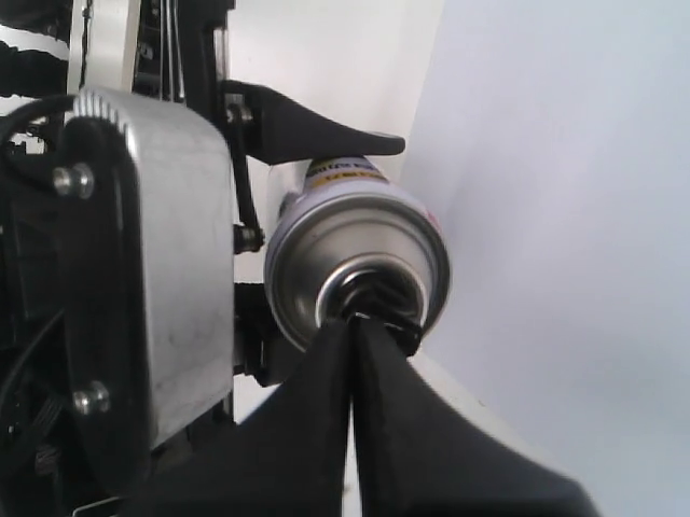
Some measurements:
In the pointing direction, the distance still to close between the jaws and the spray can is 5.3 centimetres.
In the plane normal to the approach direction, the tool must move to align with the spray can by 0.1 centimetres right and 1.7 centimetres up.
